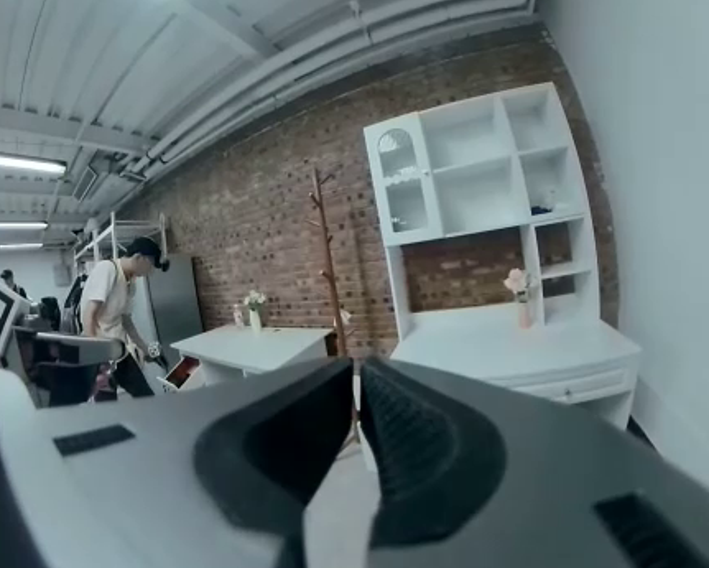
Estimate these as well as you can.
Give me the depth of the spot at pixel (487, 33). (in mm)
It's about 1003 millimeters away.
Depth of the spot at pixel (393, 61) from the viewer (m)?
I'd estimate 1.280 meters.
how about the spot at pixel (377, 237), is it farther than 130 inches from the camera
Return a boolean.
False
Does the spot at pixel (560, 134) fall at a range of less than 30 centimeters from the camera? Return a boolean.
False
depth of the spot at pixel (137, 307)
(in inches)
About 76.8 inches from the camera.
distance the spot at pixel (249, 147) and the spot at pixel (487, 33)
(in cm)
It's about 206.4 centimeters.
